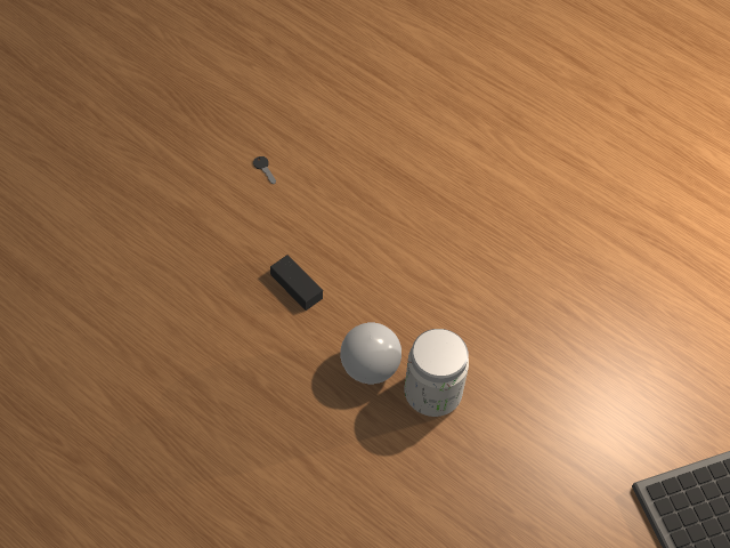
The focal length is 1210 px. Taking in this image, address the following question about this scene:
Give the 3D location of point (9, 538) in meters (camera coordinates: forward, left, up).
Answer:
(1.283, 0.377, -0.280)

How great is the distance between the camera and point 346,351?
1.358 meters

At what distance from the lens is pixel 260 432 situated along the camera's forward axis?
1.359m

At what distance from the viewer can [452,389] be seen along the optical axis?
132.3 cm

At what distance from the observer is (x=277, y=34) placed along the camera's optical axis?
1.689 m

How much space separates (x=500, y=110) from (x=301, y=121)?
267 mm

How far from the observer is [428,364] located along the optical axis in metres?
1.304

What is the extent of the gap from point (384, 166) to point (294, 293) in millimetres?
234

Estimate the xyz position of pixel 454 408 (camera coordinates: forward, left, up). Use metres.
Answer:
(1.372, -0.101, -0.152)

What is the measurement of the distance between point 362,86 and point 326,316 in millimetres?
367

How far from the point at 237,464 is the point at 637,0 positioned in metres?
0.903

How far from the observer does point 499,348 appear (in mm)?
1427

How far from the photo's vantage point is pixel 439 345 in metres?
1.318

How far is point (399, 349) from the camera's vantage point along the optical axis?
53.79 inches

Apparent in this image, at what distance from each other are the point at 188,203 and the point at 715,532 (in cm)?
73.7

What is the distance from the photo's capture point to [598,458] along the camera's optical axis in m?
1.355

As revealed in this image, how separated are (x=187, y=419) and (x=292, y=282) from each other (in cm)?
20.7

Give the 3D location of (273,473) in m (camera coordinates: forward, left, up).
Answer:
(1.333, 0.101, -0.219)
